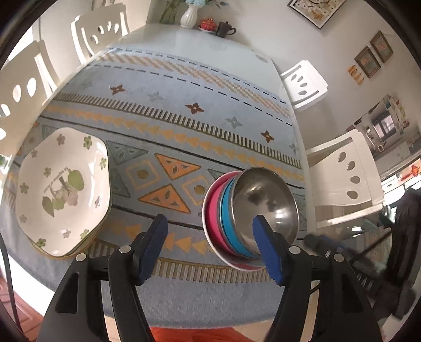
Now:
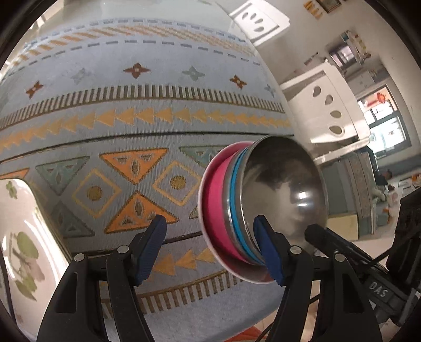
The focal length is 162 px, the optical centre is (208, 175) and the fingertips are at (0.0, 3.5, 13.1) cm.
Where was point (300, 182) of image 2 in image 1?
[279, 206]
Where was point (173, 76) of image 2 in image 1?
[219, 120]
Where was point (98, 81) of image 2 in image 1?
[166, 106]
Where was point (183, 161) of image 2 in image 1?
[207, 178]
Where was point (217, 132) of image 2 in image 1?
[238, 168]
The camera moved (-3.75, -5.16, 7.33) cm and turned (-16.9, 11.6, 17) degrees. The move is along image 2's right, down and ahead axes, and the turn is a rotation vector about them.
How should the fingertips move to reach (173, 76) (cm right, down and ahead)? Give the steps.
Match in image 1: (219, 120)
Lens distortion: too large to triangulate
Depth ~ 22.6 cm
Right of the camera ~ -5.8 cm
Down from the camera ~ -16.3 cm
Offset = (right, down, depth) - fingertips = (-5.8, -16.3, 22.6) - (0.0, 3.5, 13.1) = (-5.8, -19.8, 9.5) cm
Between the fingers? no
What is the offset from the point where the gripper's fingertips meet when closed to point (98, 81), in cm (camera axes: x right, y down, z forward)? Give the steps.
Match in image 1: (166, 106)
Lens distortion: too large to triangulate
Depth ~ 16.9 cm
Right of the camera ~ -16.5 cm
Down from the camera ~ -14.0 cm
Offset = (right, down, depth) - fingertips = (-16.5, -14.0, 16.9) - (0.0, 3.5, 13.1) = (-16.5, -17.5, 3.8) cm
Between the fingers? no
